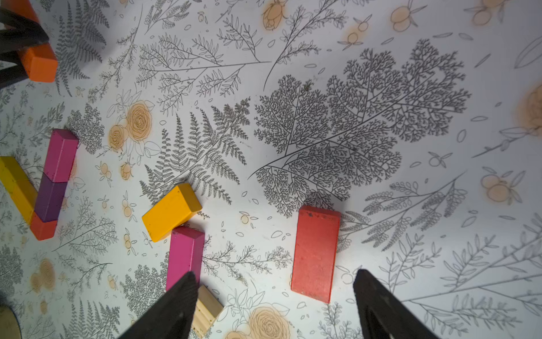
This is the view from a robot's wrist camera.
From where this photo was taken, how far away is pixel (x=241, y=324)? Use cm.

18.0

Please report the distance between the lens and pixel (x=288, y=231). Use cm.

16.1

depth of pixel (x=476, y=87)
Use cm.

11.5

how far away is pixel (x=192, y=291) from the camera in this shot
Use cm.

9.2

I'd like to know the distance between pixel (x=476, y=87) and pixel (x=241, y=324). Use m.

0.247

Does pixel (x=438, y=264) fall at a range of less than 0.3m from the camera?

yes

